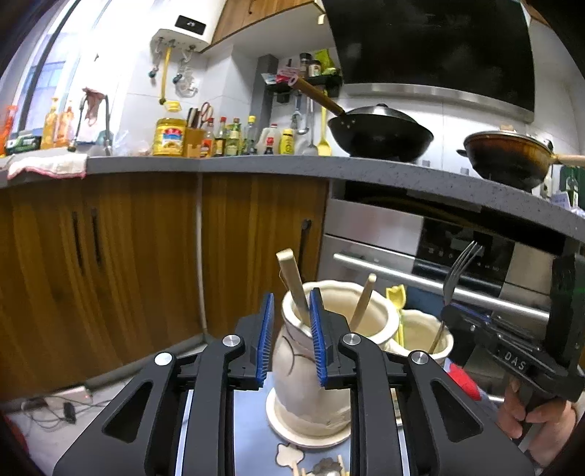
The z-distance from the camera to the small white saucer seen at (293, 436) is 14.9 cm.
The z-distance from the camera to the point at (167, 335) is 70.3 cm.
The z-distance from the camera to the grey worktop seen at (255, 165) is 51.6 cm.
